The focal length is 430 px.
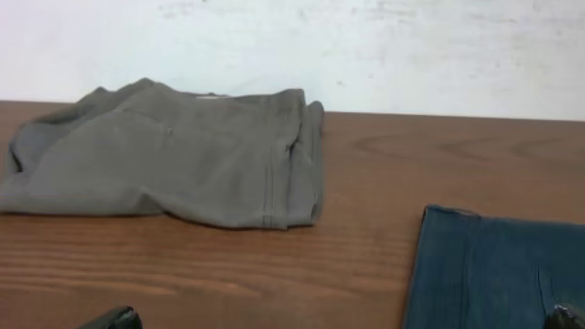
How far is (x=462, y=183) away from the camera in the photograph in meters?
0.447

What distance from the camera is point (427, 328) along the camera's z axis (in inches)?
11.04

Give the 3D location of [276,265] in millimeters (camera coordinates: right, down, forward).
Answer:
(-12, 82, 346)

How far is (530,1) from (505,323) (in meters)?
0.424

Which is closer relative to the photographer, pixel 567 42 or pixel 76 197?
pixel 76 197

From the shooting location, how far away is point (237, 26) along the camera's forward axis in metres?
0.560

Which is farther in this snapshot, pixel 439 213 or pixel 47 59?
pixel 47 59

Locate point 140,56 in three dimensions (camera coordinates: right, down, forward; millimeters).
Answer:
(-198, -142, 591)

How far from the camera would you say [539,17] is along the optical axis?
51.8cm

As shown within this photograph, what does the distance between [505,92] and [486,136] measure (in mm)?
82

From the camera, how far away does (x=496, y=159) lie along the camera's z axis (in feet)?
1.606

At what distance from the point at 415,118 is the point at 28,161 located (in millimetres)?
458

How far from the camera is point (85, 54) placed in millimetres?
596

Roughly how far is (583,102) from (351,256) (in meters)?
0.460

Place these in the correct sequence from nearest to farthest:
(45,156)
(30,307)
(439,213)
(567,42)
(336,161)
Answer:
(30,307) → (439,213) → (45,156) → (336,161) → (567,42)

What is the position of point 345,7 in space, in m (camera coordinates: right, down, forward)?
(0.068, -0.198, 0.535)

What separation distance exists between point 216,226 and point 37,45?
1.293ft

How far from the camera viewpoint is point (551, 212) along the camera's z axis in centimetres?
40.1

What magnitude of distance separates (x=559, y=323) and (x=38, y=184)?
42.4 cm

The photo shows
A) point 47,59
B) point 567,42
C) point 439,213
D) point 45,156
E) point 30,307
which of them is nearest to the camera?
point 30,307

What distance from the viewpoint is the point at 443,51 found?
0.551 meters

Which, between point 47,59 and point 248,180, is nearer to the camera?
point 248,180

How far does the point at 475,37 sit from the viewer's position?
0.537 meters
